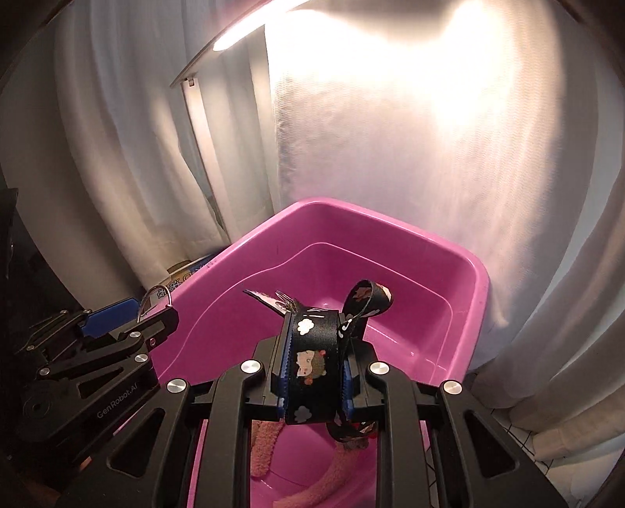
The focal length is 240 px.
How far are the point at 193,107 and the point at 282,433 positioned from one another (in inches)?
19.49

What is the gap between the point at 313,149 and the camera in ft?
0.84

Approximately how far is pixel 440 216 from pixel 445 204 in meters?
0.02

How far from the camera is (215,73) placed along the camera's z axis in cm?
28.8

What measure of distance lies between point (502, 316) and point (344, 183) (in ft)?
0.78

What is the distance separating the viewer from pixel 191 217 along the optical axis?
0.43 metres

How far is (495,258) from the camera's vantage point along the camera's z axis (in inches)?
6.64

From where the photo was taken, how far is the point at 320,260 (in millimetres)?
355

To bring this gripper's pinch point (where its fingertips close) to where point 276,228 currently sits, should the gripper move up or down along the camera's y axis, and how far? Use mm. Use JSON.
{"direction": "up", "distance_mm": 82}

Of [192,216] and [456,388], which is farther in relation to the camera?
[192,216]

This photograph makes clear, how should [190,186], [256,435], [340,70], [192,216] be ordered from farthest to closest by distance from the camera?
[192,216]
[190,186]
[256,435]
[340,70]

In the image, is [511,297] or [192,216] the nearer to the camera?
[511,297]

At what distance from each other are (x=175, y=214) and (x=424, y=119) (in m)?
0.47

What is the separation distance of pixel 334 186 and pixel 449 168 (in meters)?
0.15

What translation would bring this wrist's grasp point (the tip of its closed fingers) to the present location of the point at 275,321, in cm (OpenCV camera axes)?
(-5.7, 4.4, 21.8)

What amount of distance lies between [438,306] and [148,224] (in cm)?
57.1

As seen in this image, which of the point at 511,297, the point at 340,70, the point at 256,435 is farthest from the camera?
the point at 256,435

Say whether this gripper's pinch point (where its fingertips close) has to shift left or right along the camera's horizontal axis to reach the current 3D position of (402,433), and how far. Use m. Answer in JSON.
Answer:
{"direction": "right", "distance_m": 0.021}

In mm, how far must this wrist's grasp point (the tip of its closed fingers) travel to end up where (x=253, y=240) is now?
166

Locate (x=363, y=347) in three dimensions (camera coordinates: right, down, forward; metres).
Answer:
(0.020, 0.033, 0.094)

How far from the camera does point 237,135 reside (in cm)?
40.4

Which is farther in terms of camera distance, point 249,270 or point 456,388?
point 249,270

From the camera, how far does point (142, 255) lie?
1.339 ft

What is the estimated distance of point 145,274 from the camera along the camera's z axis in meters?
0.43

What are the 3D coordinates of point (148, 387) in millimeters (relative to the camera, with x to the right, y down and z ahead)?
(-74, 54, 79)

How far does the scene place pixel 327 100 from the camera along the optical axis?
0.21m

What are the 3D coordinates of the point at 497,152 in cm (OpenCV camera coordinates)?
(13.9, -8.6, 12.8)
